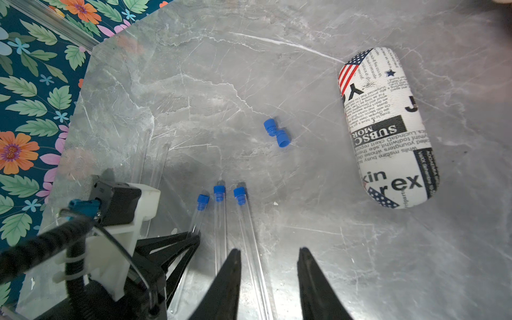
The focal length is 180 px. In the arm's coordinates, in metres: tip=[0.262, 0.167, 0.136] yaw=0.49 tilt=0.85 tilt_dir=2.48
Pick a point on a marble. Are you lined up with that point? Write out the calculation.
Marble: pixel (332, 249)
Where the gripper would land if lowered straight down: (311, 235)
Offset right in the image ≈ 0.022 m
Offset up in the image ≈ -0.012 m
Image right, in the arm's axes = (cos(yaw), sin(yaw)) = (cos(0.49), sin(0.49)) = (0.882, 0.471)
Image up, in the arm's axes = (-sin(yaw), cos(yaw)) = (-0.471, 0.882)
Move = offset right * image right + offset up * image up = 0.022 * (0.882, 0.471) + (-0.012) * (-0.471, 0.882) = (0.025, 0.000) m
New position = tip + move = (0.262, 0.167) + (0.025, 0.000) = (0.287, 0.167) m
Length of the move = sqrt(0.025^2 + 0.000^2) = 0.025 m
Lined up (within 0.02 m)? 0.025 >= 0.02, so no
